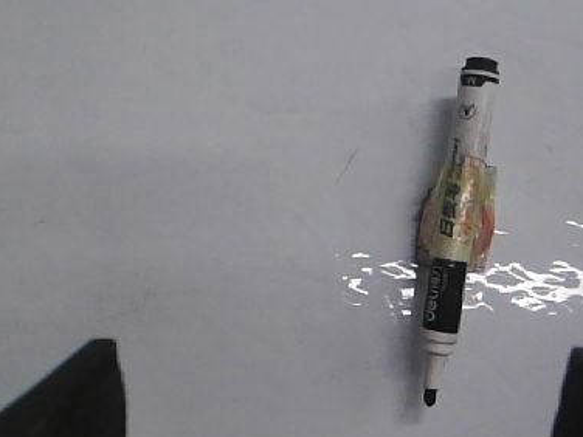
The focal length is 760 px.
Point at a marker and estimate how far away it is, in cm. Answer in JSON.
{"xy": [453, 233], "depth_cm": 29.3}
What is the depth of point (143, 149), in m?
0.314
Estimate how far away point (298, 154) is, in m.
0.317
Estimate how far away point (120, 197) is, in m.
0.312
